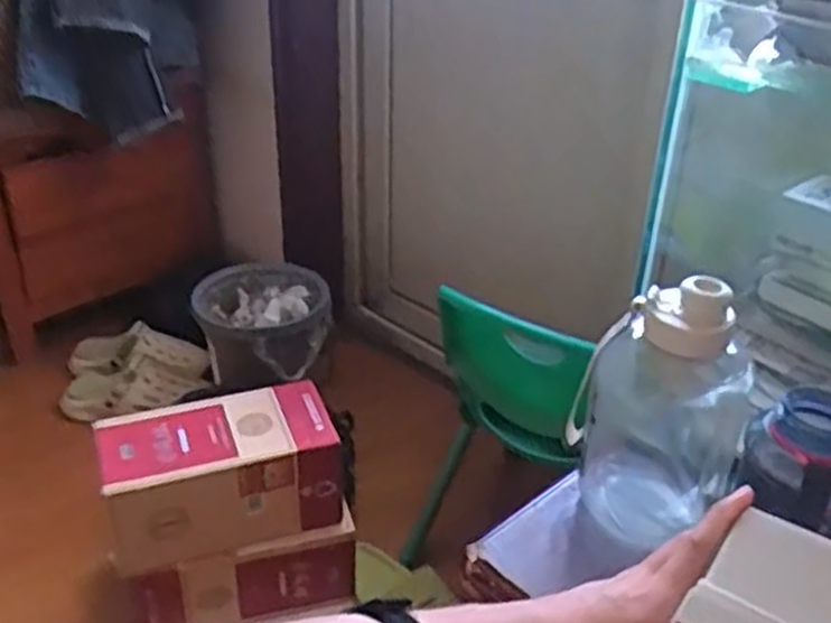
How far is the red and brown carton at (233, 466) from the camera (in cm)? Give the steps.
Edge pixels: (104, 500), (341, 444)
True size ~ 31.2 cm
Apparent size = sqrt((341 - 104)**2 + (500 - 444)**2) = 244 px
Focal length ~ 870 px
Depth = focal length * true size / apparent size = 870 * 31.2 / 244 = 111.2 cm
